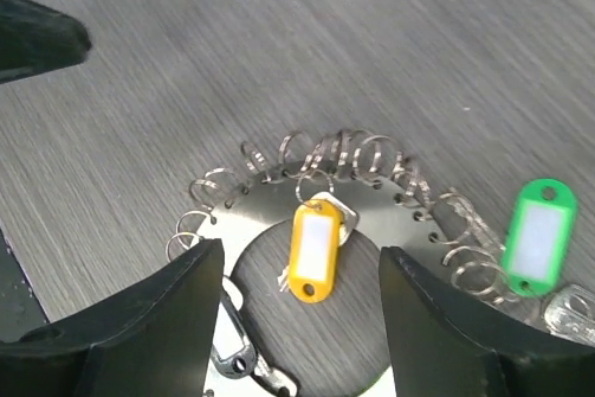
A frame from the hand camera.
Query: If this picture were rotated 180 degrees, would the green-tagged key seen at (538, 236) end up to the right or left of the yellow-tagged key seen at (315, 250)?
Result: Left
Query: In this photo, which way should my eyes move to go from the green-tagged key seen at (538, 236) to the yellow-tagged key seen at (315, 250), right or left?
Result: Left
